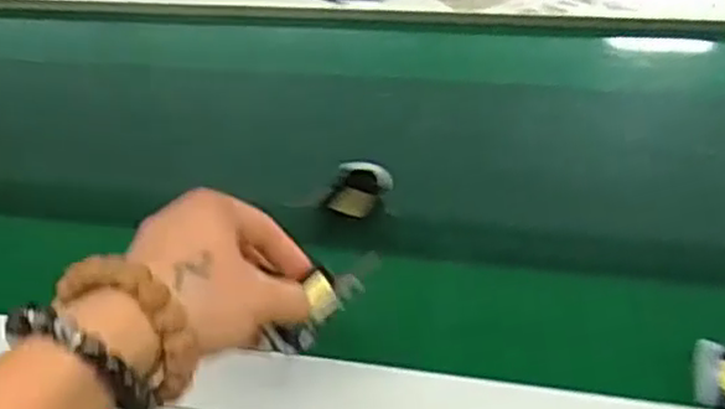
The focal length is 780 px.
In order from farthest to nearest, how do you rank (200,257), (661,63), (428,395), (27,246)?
(27,246), (661,63), (428,395), (200,257)

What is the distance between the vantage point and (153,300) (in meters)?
0.31

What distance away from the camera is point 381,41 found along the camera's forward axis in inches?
32.65

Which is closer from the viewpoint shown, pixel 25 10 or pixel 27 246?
pixel 25 10

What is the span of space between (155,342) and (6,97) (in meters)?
0.79

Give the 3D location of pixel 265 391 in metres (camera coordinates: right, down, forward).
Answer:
(-0.054, 0.104, 0.440)

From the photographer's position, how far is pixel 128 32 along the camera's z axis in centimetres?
92.0

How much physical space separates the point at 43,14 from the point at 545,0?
582mm

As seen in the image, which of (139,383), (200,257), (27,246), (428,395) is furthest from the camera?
(27,246)

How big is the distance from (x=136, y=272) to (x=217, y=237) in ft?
0.16

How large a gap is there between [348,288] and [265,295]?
5.2cm

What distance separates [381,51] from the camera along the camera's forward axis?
832 mm

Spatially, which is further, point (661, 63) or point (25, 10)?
point (25, 10)

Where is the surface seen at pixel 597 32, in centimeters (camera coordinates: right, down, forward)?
(22.5, -16.4, 74.4)

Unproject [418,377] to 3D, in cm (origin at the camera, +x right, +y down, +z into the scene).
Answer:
(3.2, 10.0, 45.4)

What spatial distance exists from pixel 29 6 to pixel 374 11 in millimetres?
432

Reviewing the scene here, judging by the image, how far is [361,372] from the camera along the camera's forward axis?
45.8cm

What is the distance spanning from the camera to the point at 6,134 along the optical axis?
1.02 metres

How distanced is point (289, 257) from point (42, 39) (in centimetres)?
66.4

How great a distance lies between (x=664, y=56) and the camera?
0.71 m

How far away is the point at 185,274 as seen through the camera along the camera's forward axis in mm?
326

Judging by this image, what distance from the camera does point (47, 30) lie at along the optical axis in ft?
3.04

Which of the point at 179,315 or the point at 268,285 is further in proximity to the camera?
the point at 268,285
